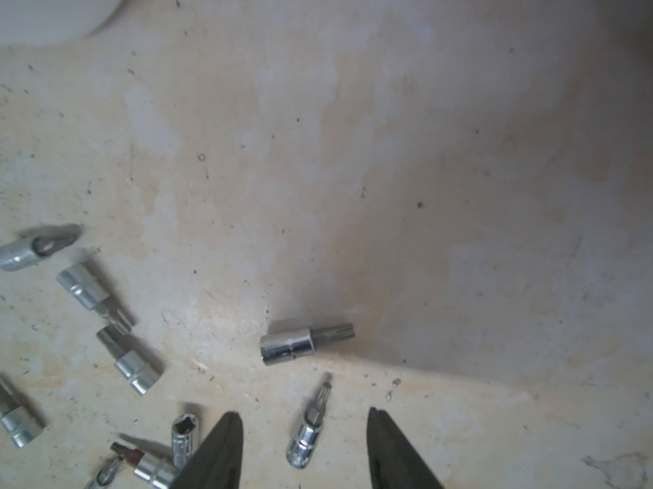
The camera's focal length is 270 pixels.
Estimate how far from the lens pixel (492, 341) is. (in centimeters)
approximately 10.9 cm

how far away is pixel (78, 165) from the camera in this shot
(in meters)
approximately 0.100 m

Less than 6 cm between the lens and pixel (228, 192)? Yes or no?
no

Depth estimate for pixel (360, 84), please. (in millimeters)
approximately 91 mm

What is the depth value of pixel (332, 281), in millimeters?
approximately 106 mm

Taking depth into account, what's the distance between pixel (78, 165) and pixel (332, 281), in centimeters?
approximately 10.7 cm

